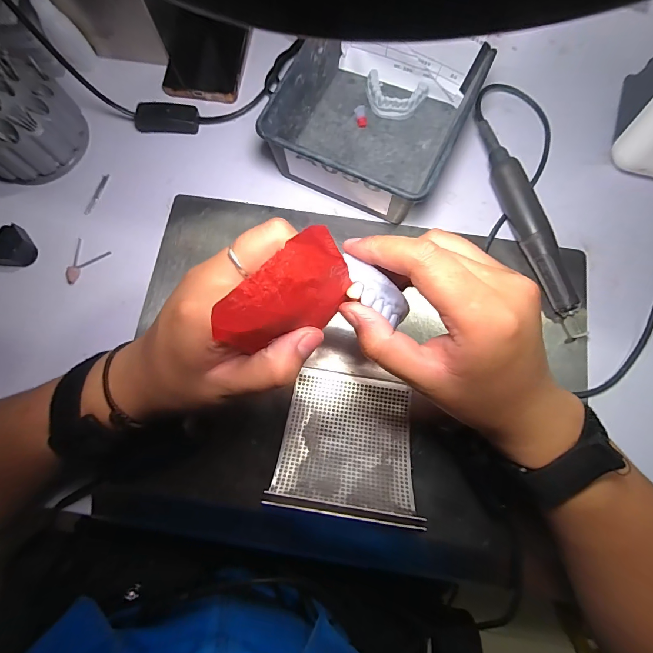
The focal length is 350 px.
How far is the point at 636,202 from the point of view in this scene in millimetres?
329

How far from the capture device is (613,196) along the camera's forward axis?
338 mm

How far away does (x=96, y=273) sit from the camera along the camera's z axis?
32.6 centimetres

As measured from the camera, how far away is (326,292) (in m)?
0.180

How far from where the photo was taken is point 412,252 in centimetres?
17.0

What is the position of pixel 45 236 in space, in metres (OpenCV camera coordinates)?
(-0.269, -0.087, 0.332)

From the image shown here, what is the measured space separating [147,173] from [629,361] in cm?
47.9

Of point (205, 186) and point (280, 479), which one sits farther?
point (205, 186)

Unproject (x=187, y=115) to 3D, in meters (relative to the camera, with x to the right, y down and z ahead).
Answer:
(-0.138, -0.211, 0.347)

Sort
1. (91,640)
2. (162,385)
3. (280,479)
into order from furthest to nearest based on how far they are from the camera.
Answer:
(91,640), (280,479), (162,385)

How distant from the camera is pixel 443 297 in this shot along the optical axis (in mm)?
167

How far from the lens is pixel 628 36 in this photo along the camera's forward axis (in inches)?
14.64

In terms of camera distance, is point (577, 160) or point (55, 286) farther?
point (577, 160)

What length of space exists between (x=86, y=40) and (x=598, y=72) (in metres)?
0.537

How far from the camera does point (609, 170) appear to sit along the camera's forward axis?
0.345 meters

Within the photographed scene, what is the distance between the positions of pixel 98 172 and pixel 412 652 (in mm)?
622

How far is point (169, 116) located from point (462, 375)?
0.364m

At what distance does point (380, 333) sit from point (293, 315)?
4.9 cm

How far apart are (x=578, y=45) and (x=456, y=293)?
418 millimetres

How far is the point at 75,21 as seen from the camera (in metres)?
0.341

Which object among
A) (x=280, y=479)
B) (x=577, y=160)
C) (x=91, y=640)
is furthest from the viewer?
(x=577, y=160)

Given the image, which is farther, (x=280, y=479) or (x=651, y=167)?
(x=651, y=167)

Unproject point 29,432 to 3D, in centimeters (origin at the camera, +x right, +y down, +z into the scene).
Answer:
(-18.6, 6.6, 21.7)
